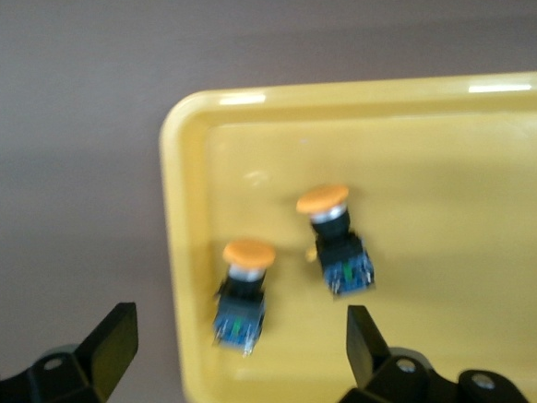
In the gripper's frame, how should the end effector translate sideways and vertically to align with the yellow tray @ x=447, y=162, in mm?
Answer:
146 right, then 63 up
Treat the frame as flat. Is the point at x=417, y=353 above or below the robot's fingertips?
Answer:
below
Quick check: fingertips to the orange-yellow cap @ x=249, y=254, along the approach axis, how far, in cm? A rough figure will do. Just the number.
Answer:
11
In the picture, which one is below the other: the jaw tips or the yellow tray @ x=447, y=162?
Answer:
the jaw tips
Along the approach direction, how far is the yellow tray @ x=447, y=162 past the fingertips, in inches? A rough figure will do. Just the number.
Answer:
4
